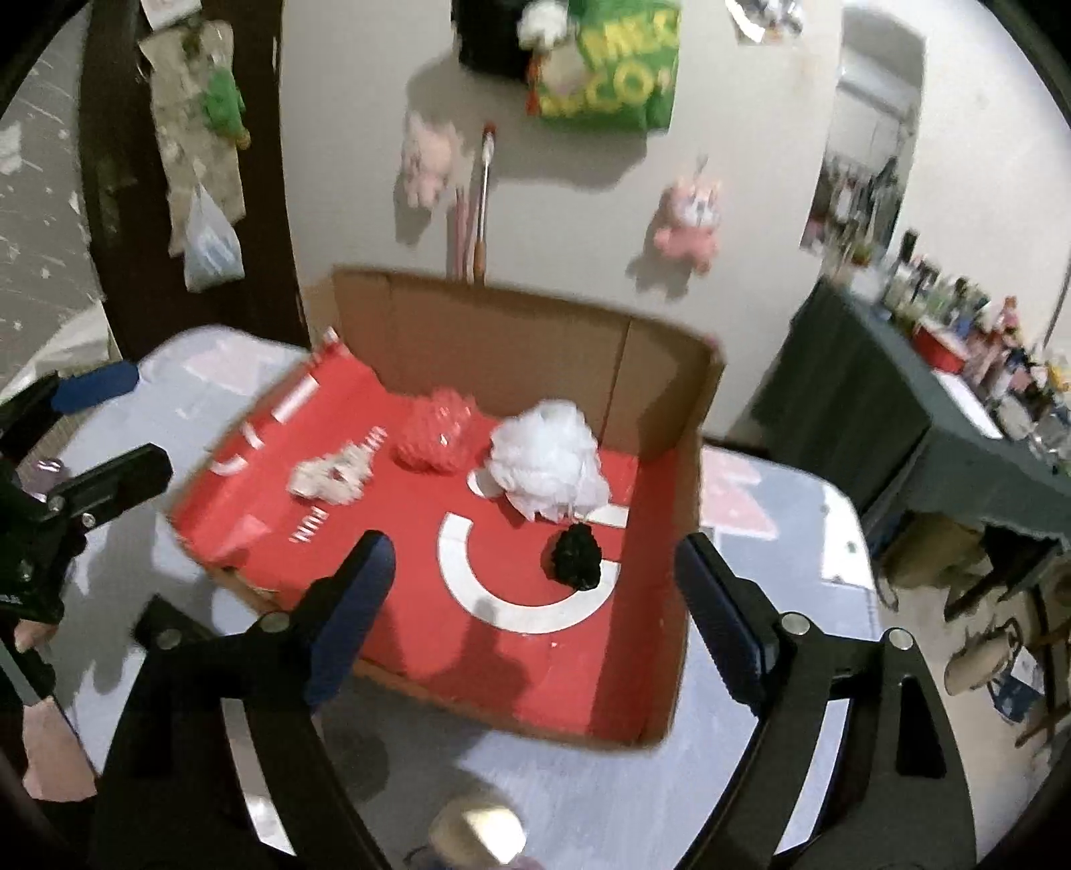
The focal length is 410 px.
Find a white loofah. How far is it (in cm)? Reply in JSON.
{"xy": [549, 468], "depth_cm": 29.0}
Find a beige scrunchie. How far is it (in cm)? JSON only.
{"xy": [332, 477], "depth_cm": 30.7}
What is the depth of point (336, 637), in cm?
7.1
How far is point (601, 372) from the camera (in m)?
0.33
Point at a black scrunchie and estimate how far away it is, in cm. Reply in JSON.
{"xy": [576, 555], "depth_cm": 26.4}
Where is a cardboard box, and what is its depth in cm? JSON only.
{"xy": [503, 334], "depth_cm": 33.9}
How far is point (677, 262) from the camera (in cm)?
105.9
